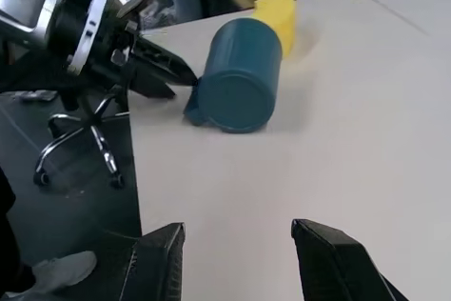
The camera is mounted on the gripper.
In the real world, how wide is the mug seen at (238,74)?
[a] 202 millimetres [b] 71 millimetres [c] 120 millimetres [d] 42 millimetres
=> b
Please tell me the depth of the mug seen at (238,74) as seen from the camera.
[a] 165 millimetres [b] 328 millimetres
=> b
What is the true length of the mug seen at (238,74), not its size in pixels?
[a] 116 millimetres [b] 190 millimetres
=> a
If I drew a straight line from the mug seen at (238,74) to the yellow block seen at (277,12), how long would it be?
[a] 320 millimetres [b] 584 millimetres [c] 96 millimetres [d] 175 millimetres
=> d
